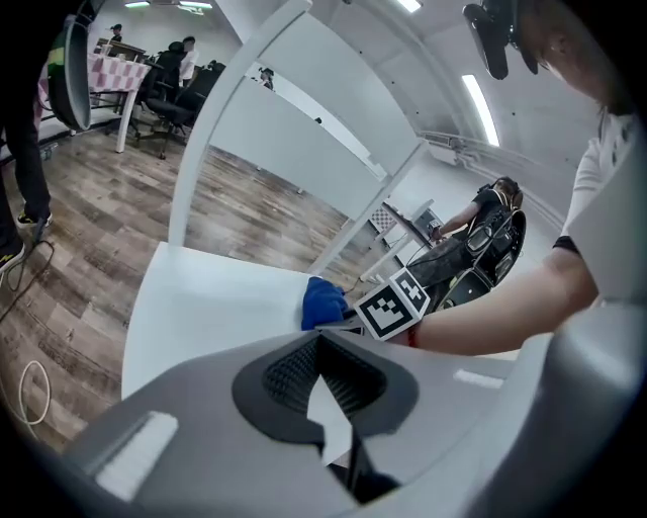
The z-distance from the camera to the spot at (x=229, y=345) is 19 centimetres.
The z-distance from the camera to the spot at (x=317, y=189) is 26 centimetres.
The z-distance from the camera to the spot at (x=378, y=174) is 29 centimetres.
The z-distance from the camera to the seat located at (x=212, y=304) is 21 centimetres.
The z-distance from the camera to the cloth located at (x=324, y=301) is 29 centimetres.
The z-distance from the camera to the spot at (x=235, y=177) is 148 centimetres.
